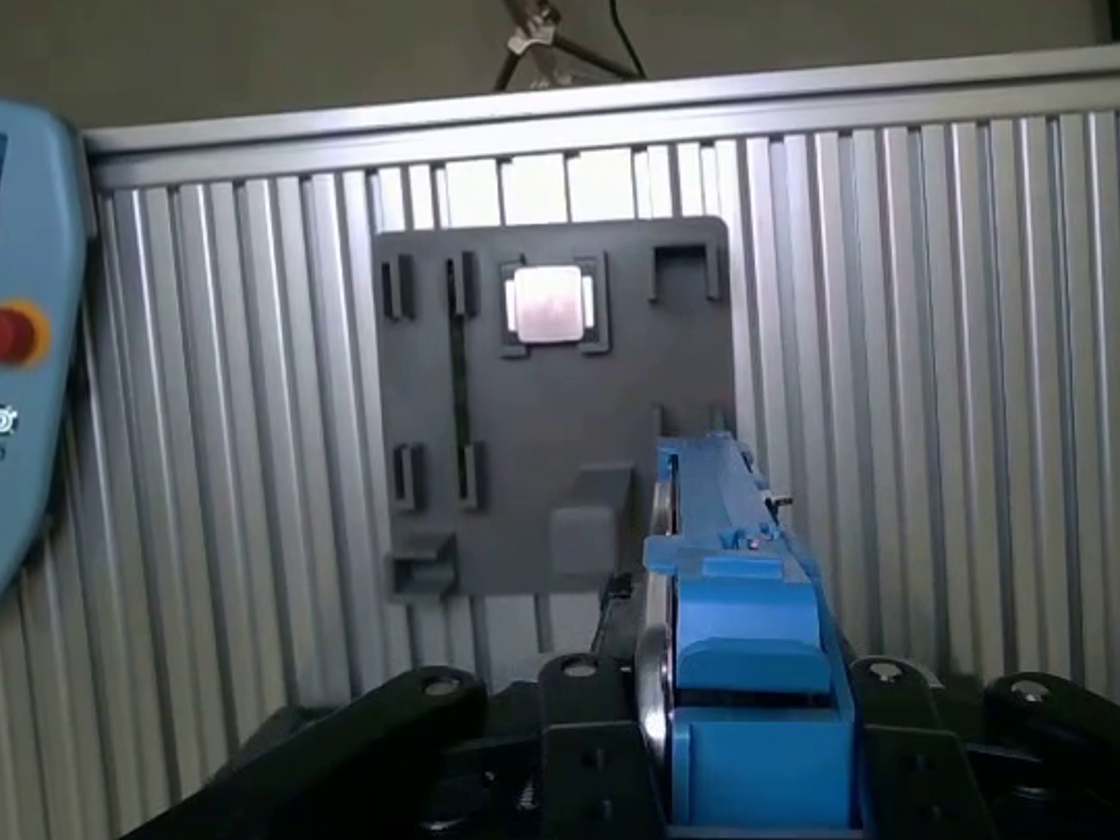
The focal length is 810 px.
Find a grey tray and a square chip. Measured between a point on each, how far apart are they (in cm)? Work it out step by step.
Grey tray: pixel (554, 461), depth: about 47.6 cm
Square chip: pixel (550, 305), depth: about 45.6 cm
Offset in the image plane: about 9.0 cm
Depth offset = 47.6 - 45.6 = 2.0 cm
Distance = sqrt(offset in the image plane^2 + depth offset^2) = sqrt(9.0^2 + 2.0^2) = 9.2 cm
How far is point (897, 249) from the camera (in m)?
0.47
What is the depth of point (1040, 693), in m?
0.10
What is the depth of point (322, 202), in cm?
47.7
